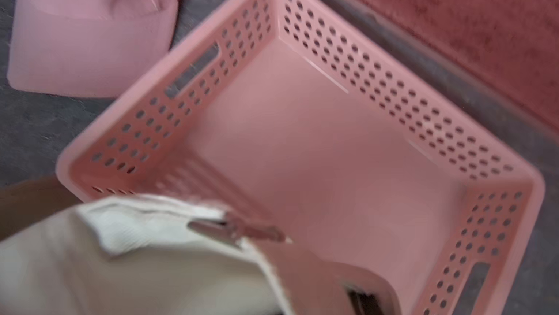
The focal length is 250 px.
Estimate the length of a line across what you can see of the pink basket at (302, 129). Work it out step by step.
Actual size ≈ 35.2 cm
Edges: (150, 70), (521, 258)
Size in the image = √((521 - 150)² + (258 - 70)²) = 416 px
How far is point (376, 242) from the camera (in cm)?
27.7
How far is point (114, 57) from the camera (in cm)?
26.4
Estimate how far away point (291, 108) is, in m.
0.300
